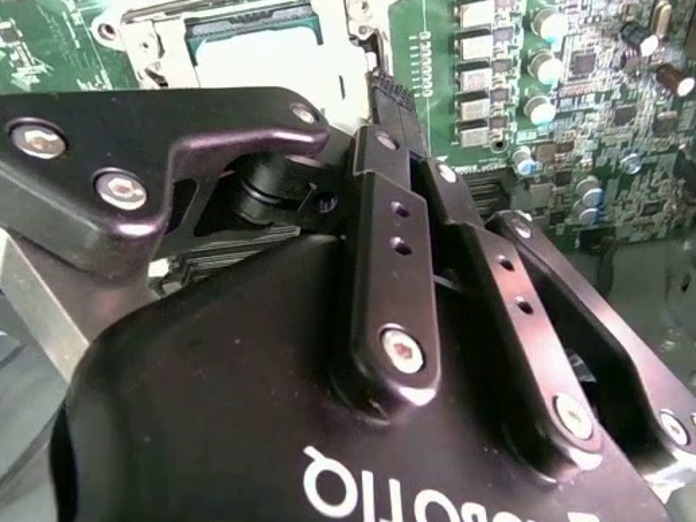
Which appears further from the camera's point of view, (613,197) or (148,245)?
(613,197)

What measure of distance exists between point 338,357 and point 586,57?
162mm

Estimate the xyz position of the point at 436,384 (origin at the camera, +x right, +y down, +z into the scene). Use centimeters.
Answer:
(1.0, 1.4, 6.3)

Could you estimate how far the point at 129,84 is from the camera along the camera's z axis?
18.0cm

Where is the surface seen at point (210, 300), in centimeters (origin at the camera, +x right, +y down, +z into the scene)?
(-1.7, 0.5, 6.5)

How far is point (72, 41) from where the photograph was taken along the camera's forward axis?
0.556 ft

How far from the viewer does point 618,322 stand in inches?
4.00

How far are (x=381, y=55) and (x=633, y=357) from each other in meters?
0.121

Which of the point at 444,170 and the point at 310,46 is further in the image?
the point at 310,46

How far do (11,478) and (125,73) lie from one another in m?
0.143

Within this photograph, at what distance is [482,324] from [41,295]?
0.062 m

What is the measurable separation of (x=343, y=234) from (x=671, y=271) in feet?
0.600

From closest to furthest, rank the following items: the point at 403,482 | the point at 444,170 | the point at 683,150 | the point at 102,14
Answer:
the point at 403,482 → the point at 444,170 → the point at 102,14 → the point at 683,150

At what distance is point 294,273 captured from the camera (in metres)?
0.075

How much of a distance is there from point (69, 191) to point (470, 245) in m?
0.064

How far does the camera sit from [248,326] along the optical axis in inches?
2.51

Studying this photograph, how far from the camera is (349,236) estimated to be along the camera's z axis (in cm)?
8.4

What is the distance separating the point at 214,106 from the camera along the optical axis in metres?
0.094

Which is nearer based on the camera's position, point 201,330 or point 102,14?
point 201,330

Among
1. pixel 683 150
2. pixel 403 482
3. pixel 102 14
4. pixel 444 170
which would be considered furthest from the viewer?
pixel 683 150

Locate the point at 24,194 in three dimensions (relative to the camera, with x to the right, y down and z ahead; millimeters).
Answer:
(-40, -8, 64)

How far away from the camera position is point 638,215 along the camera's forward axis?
22.4cm

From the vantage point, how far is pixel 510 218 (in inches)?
4.67
